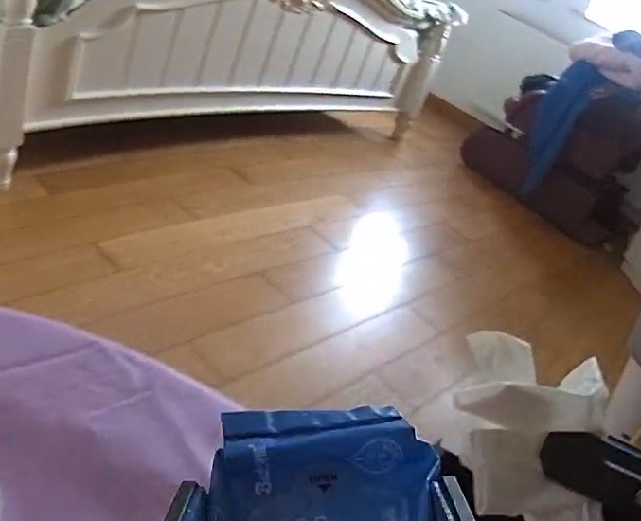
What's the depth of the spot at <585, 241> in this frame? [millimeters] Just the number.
2423
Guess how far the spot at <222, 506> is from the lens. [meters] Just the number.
0.107
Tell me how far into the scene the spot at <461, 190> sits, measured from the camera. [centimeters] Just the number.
241.0
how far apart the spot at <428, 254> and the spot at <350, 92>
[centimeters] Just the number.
84.8
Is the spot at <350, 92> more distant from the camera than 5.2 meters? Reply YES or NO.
NO
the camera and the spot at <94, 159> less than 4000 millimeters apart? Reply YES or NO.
YES
